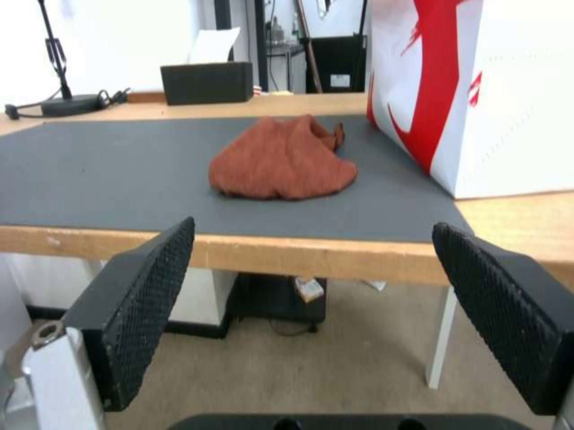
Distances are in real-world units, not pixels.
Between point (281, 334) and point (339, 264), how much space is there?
102.8 cm

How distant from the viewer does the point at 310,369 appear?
3.523ft

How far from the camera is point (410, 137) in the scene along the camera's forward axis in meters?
0.345

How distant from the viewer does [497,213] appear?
0.854ft

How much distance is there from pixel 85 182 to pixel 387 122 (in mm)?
405

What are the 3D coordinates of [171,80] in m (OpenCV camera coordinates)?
(-0.319, -0.282, 0.784)

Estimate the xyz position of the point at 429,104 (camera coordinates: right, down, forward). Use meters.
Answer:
(0.148, -0.091, 0.304)

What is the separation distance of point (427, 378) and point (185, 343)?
0.933 metres

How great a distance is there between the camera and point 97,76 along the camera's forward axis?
954mm

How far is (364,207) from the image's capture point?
276 mm

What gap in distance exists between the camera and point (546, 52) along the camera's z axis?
0.770 feet

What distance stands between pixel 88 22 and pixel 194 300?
80.9 cm

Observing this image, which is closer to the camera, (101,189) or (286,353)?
(101,189)

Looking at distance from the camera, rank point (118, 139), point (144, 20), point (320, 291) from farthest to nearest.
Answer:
point (320, 291) > point (144, 20) > point (118, 139)

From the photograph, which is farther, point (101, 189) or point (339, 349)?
point (339, 349)

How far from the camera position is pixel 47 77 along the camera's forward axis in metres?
1.001

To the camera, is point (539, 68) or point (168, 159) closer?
point (539, 68)

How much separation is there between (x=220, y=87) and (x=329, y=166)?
581 mm

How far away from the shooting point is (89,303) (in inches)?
3.04

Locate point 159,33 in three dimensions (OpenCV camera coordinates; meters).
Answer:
(-0.387, -0.419, 0.864)

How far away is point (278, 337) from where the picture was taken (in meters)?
1.192

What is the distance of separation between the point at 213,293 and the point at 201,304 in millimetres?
78

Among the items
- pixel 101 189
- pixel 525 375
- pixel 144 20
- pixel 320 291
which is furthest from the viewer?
pixel 320 291
